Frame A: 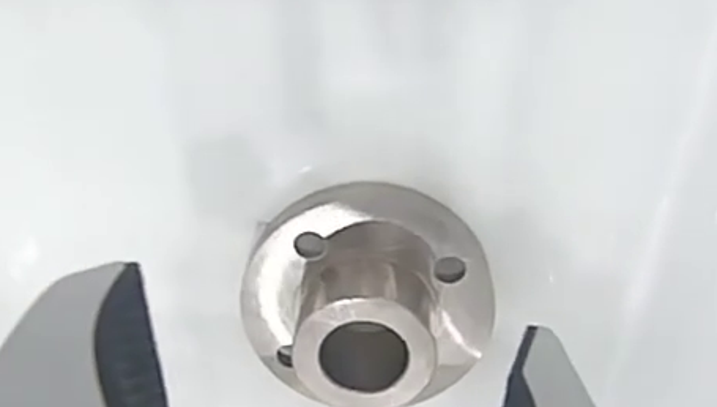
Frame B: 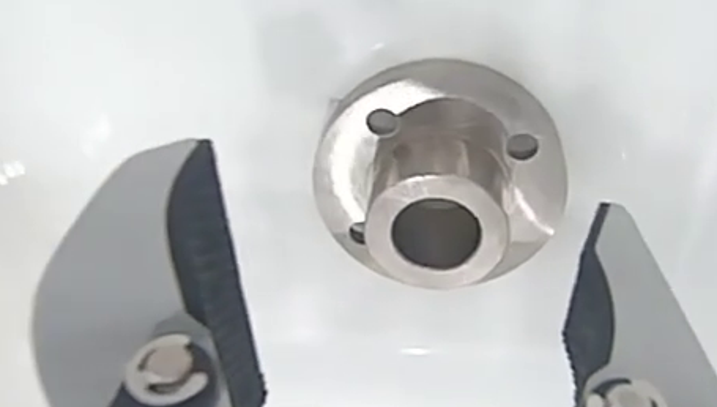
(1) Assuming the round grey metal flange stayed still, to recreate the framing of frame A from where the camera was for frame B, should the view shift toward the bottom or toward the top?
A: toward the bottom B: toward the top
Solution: B
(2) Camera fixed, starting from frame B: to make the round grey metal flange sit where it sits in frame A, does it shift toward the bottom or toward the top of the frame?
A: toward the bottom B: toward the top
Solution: A
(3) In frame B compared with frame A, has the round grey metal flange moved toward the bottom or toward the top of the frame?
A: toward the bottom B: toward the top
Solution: B
